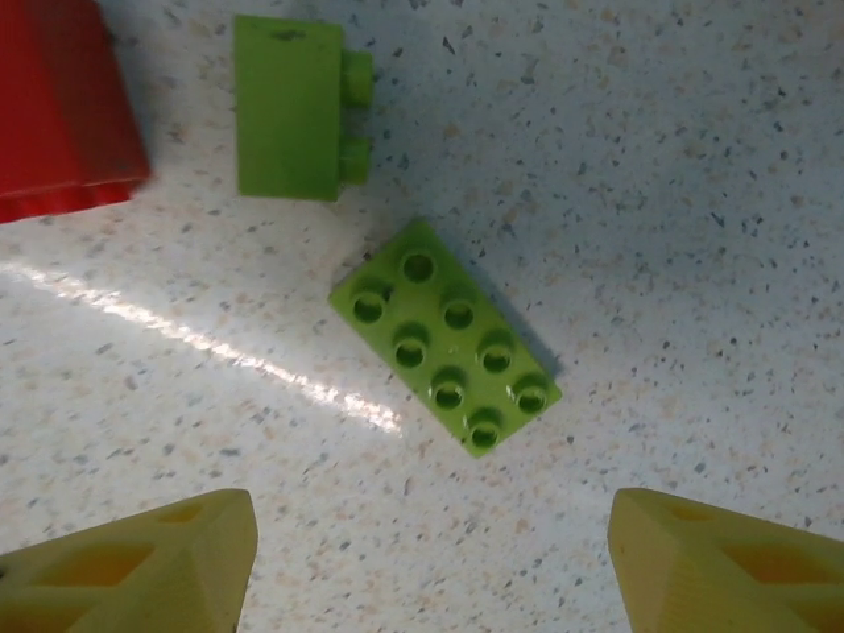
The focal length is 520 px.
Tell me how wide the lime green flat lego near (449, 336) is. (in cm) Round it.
3 centimetres.
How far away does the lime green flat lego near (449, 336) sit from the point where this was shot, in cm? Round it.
14 centimetres.
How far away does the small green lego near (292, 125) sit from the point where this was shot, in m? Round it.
0.10 metres.
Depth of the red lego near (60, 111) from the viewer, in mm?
94 millimetres.
